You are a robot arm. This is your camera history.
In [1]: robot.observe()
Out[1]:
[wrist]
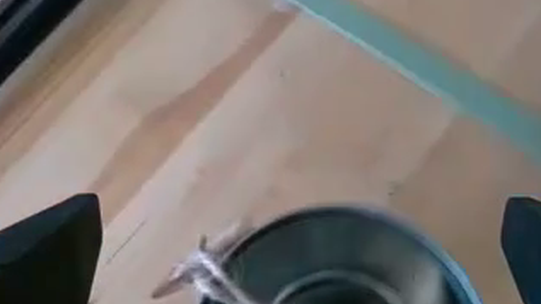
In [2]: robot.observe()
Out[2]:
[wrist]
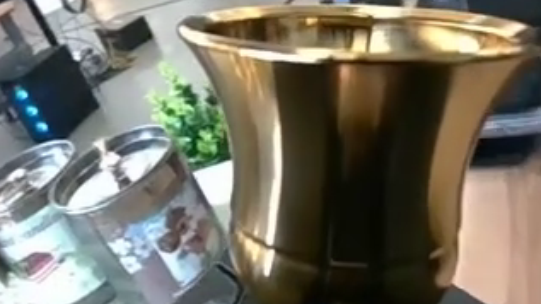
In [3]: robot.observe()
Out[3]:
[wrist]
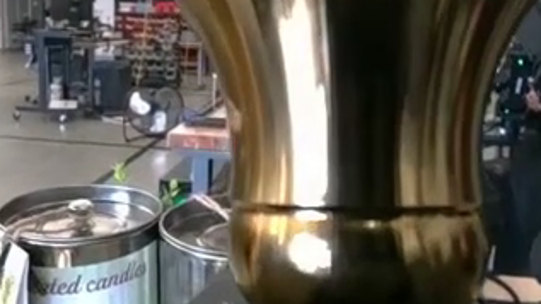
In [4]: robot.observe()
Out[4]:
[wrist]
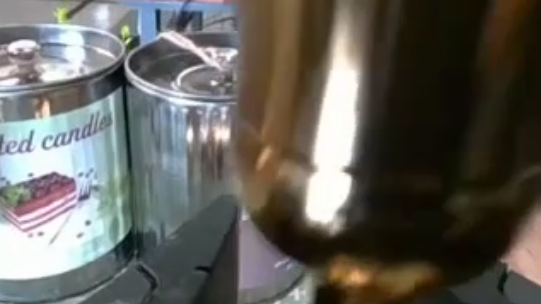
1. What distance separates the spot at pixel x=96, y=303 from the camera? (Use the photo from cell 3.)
The photo places the spot at pixel x=96, y=303 at a depth of 23.3 cm.
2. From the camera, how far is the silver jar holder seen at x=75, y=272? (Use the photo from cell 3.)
The silver jar holder seen at x=75, y=272 is at a depth of 22.7 cm.
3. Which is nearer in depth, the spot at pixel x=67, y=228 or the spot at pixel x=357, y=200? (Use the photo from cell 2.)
Between the spot at pixel x=67, y=228 and the spot at pixel x=357, y=200, the one more in the foreground is the spot at pixel x=357, y=200.
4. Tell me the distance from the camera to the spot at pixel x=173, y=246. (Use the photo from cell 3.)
Along the camera's viewing axis, the spot at pixel x=173, y=246 is 23.2 cm out.
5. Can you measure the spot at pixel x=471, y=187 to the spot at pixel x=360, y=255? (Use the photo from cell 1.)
The estimated distance from the spot at pixel x=360, y=255 to the spot at pixel x=471, y=187 is 10.8 cm.
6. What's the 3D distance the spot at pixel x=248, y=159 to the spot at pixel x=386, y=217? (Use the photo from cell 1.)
distance from the spot at pixel x=248, y=159 to the spot at pixel x=386, y=217 is roughly 11.2 cm
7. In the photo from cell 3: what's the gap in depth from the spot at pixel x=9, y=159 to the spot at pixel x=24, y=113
Seen from the camera, the spot at pixel x=24, y=113 lies further off than the spot at pixel x=9, y=159 by about 102.7 cm.
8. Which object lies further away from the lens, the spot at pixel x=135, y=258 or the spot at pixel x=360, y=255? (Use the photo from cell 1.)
Looking at the spot at pixel x=135, y=258 and the spot at pixel x=360, y=255, the one further back is the spot at pixel x=135, y=258.
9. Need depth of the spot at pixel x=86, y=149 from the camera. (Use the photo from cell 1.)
The spot at pixel x=86, y=149 sits 26.4 cm from the camera.
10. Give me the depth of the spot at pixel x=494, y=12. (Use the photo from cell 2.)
The spot at pixel x=494, y=12 has a depth from the camera of 50.7 cm.
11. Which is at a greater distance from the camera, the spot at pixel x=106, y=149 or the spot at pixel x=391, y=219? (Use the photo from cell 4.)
Between the spot at pixel x=106, y=149 and the spot at pixel x=391, y=219, the greater distance from the camera belongs to the spot at pixel x=106, y=149.
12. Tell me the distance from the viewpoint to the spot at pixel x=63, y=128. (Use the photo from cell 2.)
The distance between the camera and the spot at pixel x=63, y=128 comes out to 354.7 cm.
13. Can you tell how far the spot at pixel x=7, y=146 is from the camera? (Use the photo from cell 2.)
The distance between the lens and the spot at pixel x=7, y=146 is 376.2 cm.
